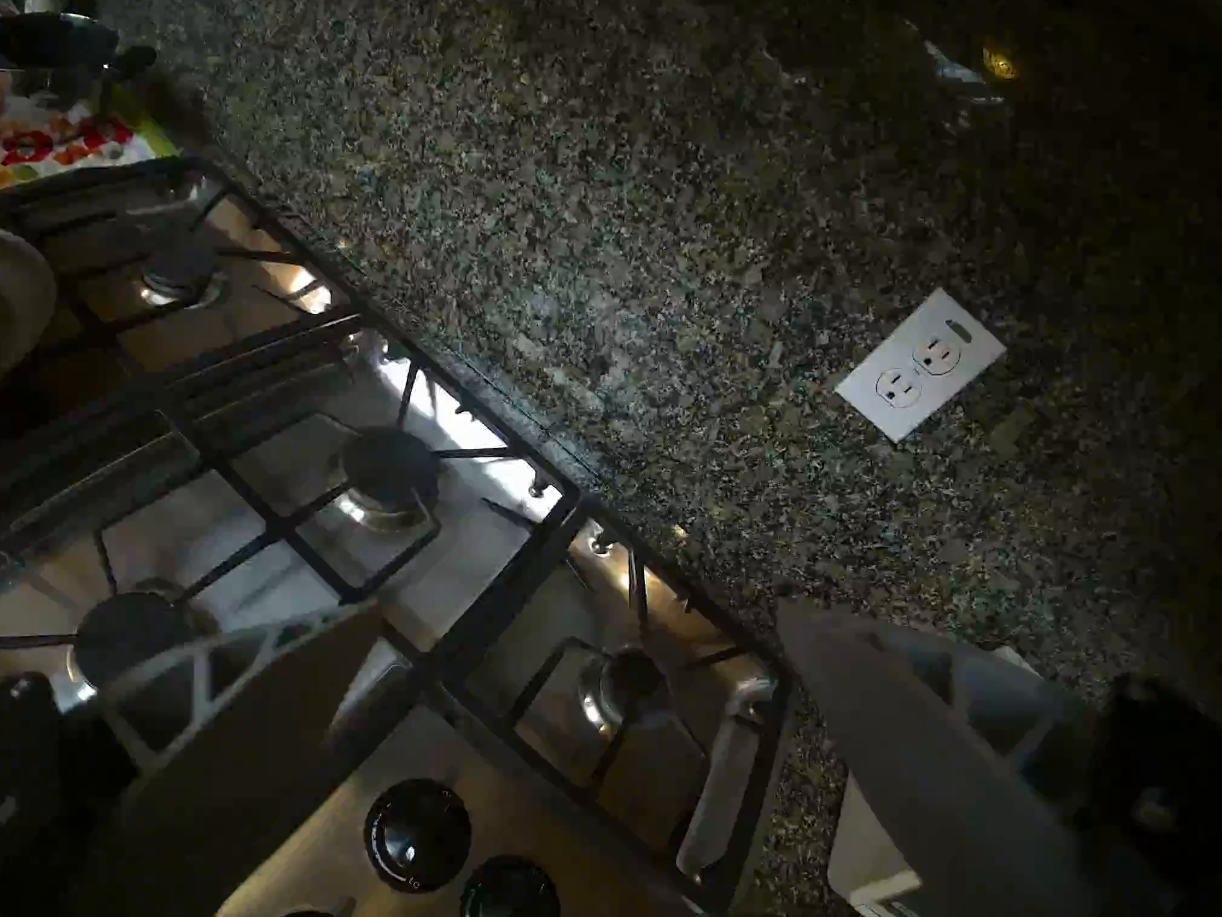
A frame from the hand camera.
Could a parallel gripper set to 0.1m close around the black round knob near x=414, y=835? yep
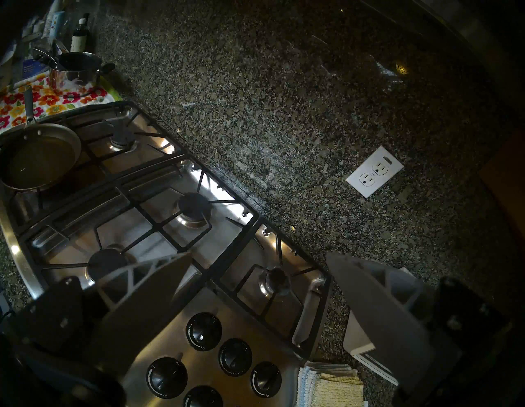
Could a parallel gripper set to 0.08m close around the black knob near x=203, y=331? yep
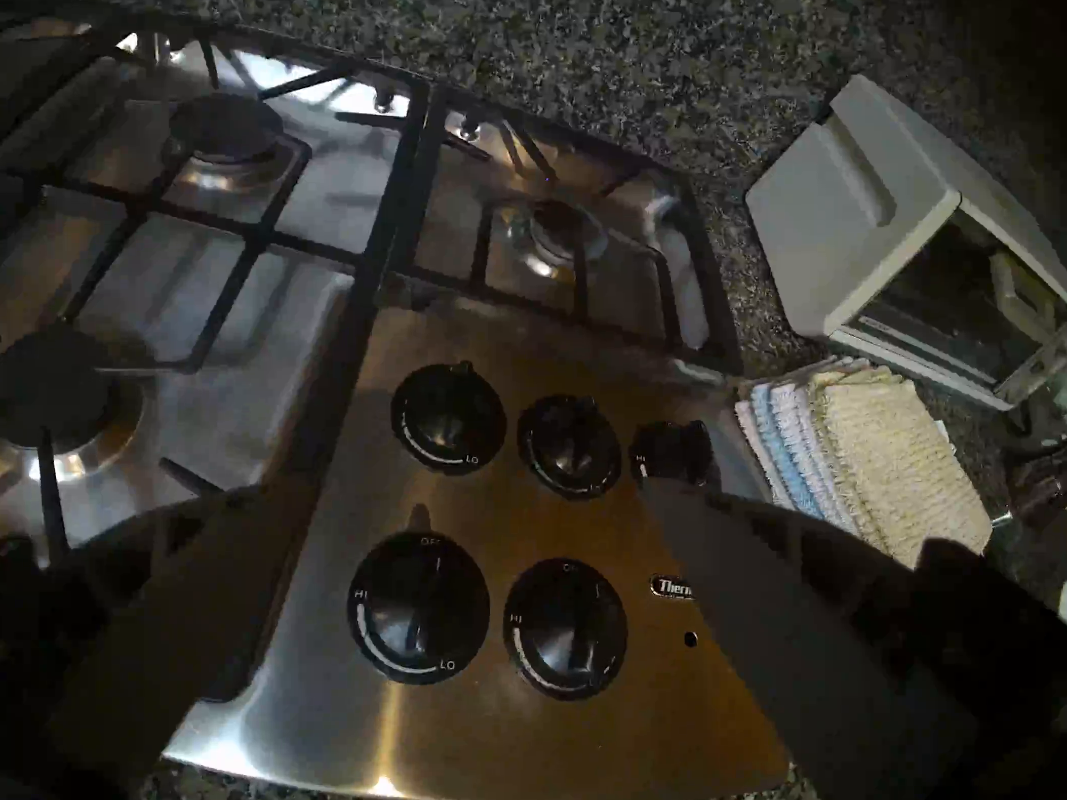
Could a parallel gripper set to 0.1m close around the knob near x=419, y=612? yep
